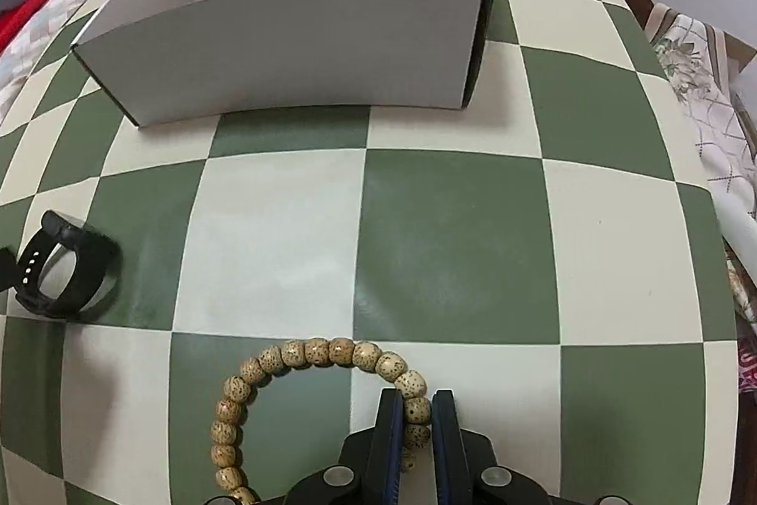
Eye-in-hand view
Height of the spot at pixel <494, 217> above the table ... 0.0cm
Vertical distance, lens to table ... 13.4cm
